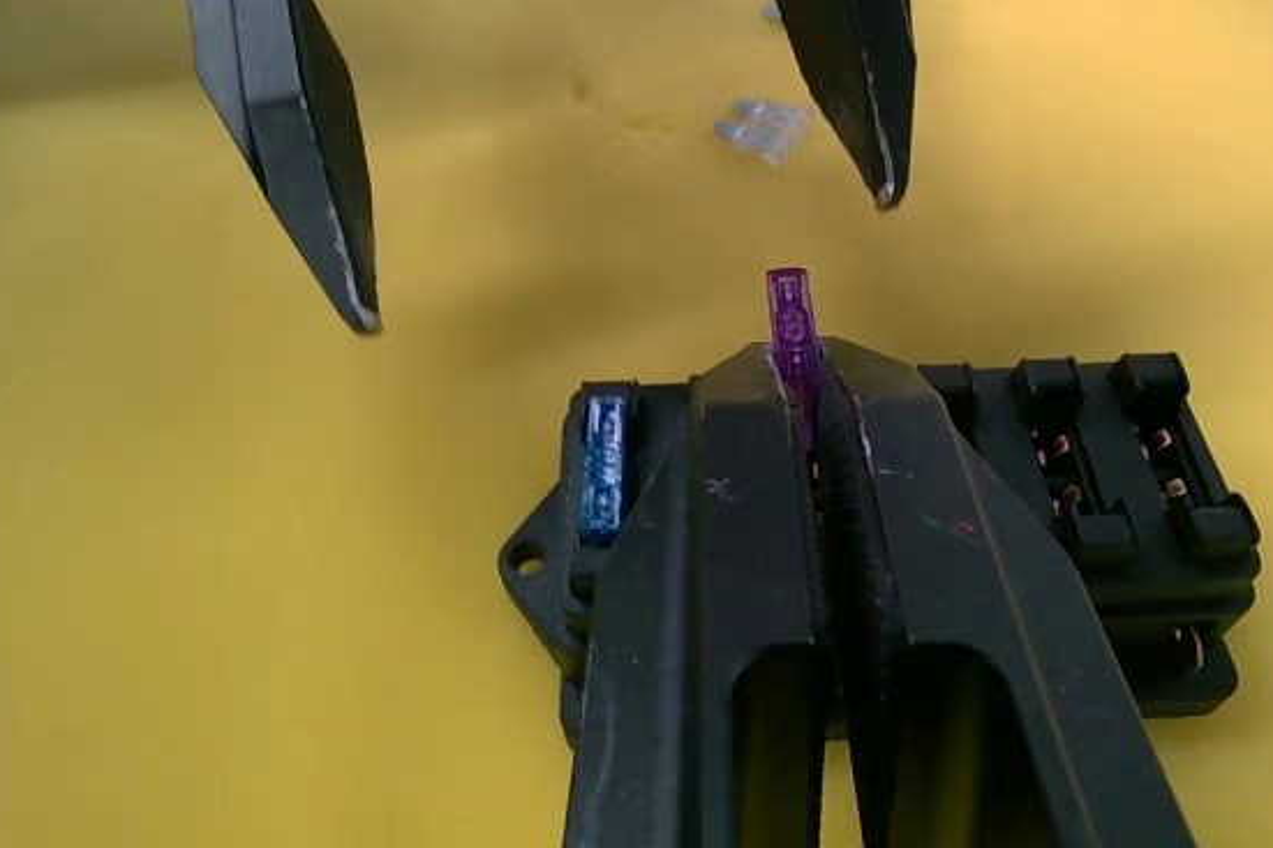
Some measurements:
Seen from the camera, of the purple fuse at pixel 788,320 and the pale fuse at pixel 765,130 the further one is the pale fuse.
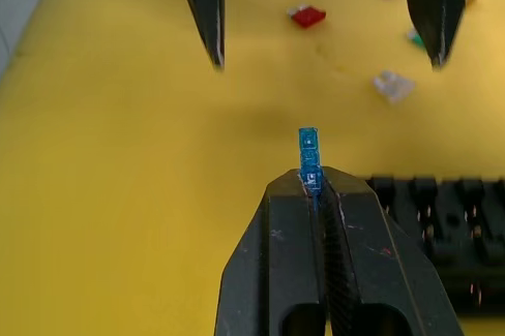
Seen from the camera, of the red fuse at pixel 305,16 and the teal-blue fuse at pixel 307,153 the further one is the red fuse.
